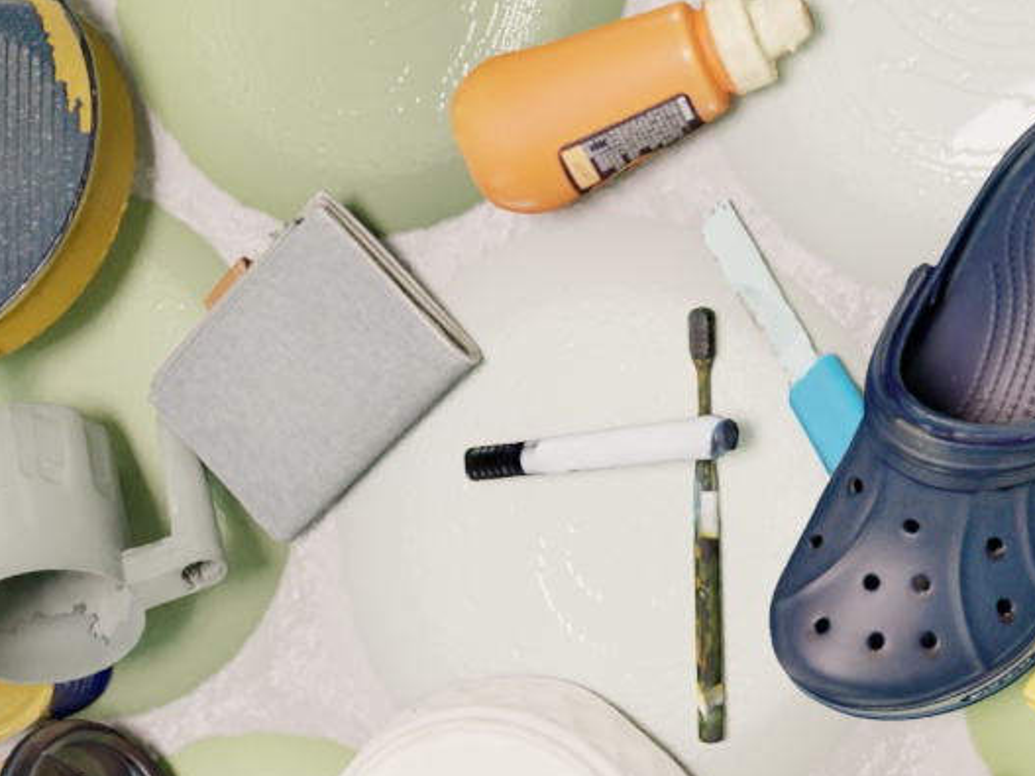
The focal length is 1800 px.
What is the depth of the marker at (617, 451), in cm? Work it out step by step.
Opposite edges: (462, 460), (739, 435)
Real size parallel to the image plane ≈ 11.7 cm
Size in the image = √((739 - 462)² + (460 - 435)²) = 278 px
Depth = focal length · real size / size in the image = 1800 · 11.7 / 278 = 75.8 cm
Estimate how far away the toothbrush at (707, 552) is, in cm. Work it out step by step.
Opposite edges: (698, 308), (712, 744)
Real size parallel to the image plane ≈ 18.4 cm
Size in the image = √((712 - 698)² + (744 - 308)²) = 436 px
Depth = focal length · real size / size in the image = 1800 · 18.4 / 436 = 76.0 cm
